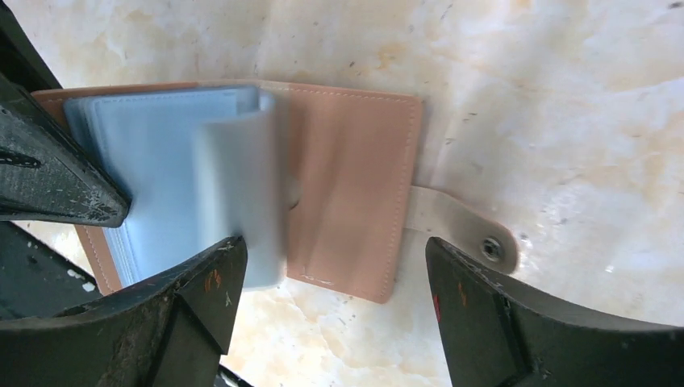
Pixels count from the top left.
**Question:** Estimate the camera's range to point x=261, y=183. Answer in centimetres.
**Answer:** About 15.2 cm.

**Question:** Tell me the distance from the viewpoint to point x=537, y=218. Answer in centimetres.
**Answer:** About 15.5 cm.

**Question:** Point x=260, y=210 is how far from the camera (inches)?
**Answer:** About 6.2 in.

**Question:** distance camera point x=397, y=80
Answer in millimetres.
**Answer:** About 166 mm.

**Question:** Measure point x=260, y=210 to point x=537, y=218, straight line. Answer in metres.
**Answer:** About 0.124 m.

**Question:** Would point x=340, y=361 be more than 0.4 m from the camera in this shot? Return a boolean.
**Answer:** False

